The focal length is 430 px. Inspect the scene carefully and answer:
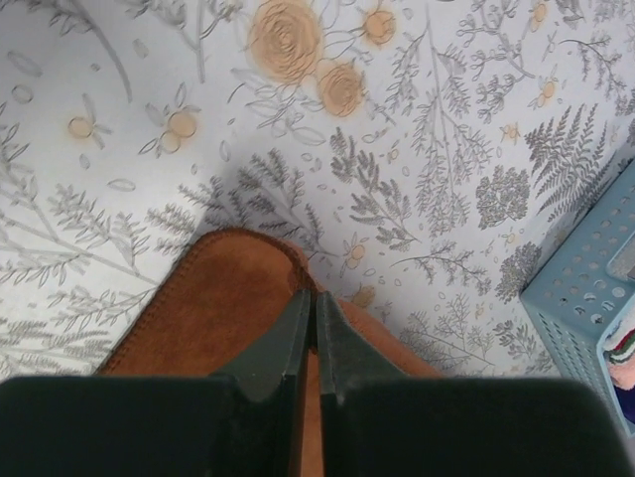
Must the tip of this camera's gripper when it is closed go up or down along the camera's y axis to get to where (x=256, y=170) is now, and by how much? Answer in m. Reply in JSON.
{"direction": "up", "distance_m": 0.057}

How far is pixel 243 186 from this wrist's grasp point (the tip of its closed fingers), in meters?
0.100

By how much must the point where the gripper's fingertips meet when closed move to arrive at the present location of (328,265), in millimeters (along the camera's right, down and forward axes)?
(9, -3, 130)

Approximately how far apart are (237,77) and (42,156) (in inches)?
3.63

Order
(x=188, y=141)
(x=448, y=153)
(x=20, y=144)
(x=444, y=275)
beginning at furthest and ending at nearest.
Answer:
(x=444, y=275), (x=448, y=153), (x=188, y=141), (x=20, y=144)

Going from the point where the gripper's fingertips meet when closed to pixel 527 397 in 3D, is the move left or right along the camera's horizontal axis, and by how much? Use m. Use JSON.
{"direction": "right", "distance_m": 0.018}

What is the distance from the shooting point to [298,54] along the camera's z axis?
0.709 feet

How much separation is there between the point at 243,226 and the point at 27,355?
0.122 m

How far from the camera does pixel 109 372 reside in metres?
0.225

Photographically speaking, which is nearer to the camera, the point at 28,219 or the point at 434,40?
the point at 28,219

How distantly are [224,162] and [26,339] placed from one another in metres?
0.127

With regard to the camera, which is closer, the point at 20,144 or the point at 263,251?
the point at 20,144

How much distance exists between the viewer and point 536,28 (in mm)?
292

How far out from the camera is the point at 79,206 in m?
0.192

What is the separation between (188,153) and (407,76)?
0.137m

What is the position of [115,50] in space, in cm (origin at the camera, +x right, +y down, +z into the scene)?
(-8.4, -7.8, 17.7)

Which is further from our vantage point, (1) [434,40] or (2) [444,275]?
(2) [444,275]

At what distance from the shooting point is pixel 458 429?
3.1 centimetres

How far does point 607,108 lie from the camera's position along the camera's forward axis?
0.371m

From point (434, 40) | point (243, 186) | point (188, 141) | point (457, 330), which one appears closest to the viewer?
point (188, 141)

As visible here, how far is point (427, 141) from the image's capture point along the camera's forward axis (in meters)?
0.281

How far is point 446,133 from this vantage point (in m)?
0.287

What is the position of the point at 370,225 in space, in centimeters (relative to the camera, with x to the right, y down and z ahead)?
(3.5, -0.9, 28.3)

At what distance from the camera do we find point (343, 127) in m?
0.245

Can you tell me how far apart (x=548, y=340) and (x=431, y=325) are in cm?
17.9

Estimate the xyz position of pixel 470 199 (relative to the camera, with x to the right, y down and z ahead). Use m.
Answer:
(0.117, -0.030, 0.324)
